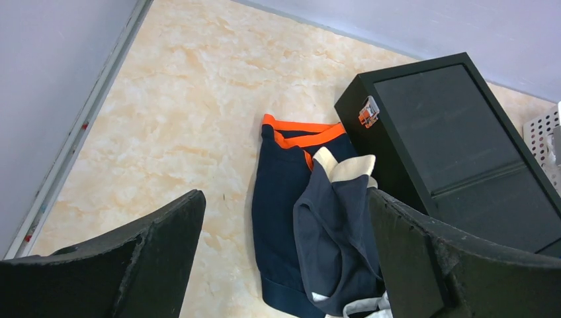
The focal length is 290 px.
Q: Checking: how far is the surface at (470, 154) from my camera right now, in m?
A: around 0.439 m
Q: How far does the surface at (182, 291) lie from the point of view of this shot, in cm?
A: around 11.9 cm
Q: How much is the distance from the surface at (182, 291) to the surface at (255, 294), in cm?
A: around 29.5 cm
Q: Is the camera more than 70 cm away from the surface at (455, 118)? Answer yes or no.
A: no
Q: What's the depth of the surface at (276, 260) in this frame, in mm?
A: around 377 mm
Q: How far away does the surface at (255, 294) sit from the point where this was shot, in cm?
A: around 38.5 cm
